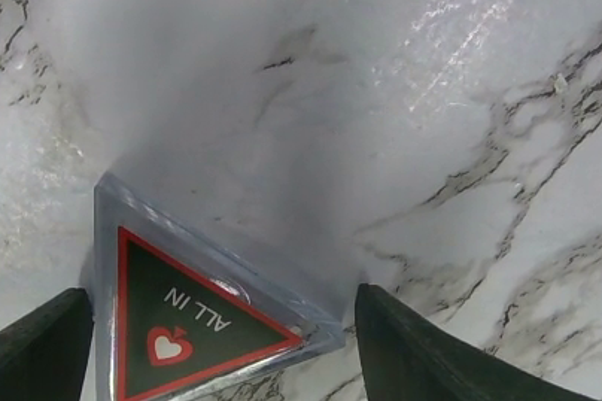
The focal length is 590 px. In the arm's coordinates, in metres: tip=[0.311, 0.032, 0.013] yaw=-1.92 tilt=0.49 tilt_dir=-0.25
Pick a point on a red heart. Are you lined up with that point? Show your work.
Red heart: pixel (169, 348)
Going straight down, the gripper lands at: (223, 302)
Offset right in the image ≈ -0.014 m
Offset up in the image ≈ -0.009 m
Image right, in the arm's axes = (cos(yaw), sin(yaw)) = (cos(-1.92), sin(-1.92)) = (-0.342, -0.940)
Image up, in the arm's axes = (-sin(yaw), cos(yaw)) = (0.940, -0.342)
Move = offset right * image right + offset up * image up = -0.014 * (-0.342, -0.940) + (-0.009) * (0.940, -0.342) = (-0.004, 0.016) m
New position = tip + move = (0.311, 0.032) + (-0.004, 0.016) = (0.307, 0.048) m
Length of the move = sqrt((-0.004)^2 + 0.016^2) = 0.016 m
Lined up (within 0.02 m)? 0.016 < 0.02, so yes
